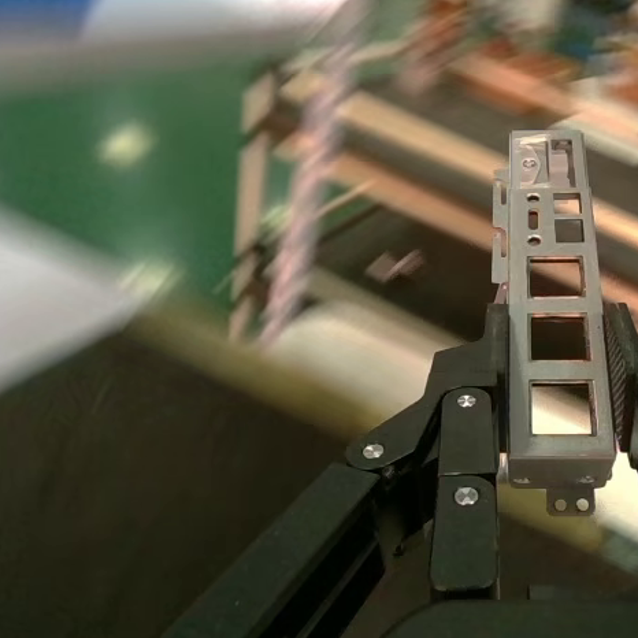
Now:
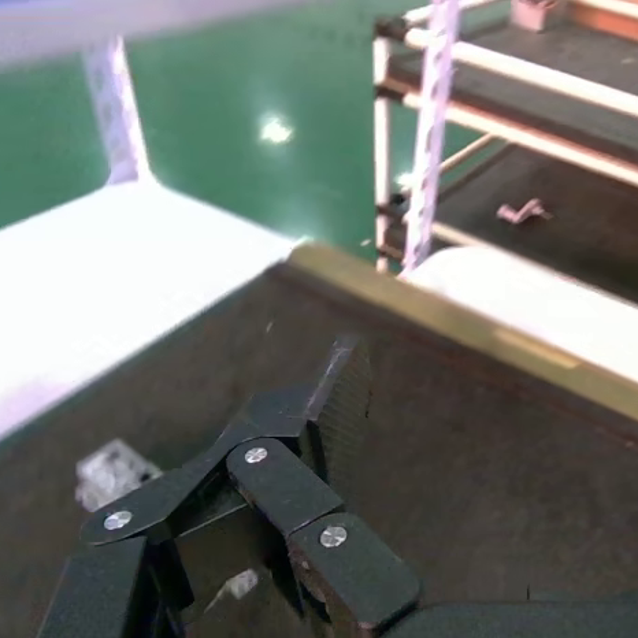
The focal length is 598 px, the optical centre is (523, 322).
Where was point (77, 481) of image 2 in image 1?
out of view
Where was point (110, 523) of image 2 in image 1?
on the gripper
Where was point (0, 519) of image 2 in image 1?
out of view
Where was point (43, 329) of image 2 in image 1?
out of view
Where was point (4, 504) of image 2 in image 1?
out of view
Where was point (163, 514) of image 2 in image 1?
on the gripper
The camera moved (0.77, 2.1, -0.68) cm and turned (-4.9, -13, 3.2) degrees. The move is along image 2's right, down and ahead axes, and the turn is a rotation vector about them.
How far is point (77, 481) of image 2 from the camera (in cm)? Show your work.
Match in image 1: out of view, so can't triangulate
Depth ≈ 38.8 cm
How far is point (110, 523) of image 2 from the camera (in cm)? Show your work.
Match in image 1: it moves with the camera, so can't triangulate
Depth ≈ 9.2 cm
